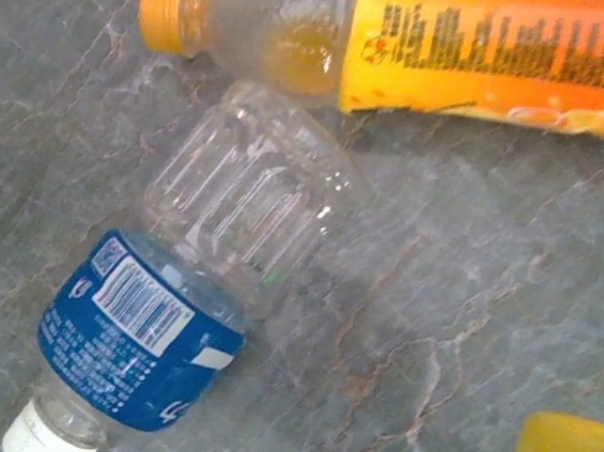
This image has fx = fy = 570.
1. If you kept only the pixel columns with index below width / 2, would the blue-labelled bottle near 191,264 still be visible?
yes
2. If the blue-labelled bottle near 191,264 gets towed away from the middle of the image, which side goes first, right or left?
left
3. Which side edge of the image, left or right, would the orange bottle near 552,41 reach first if pushed sideways along the shortest route out?
right
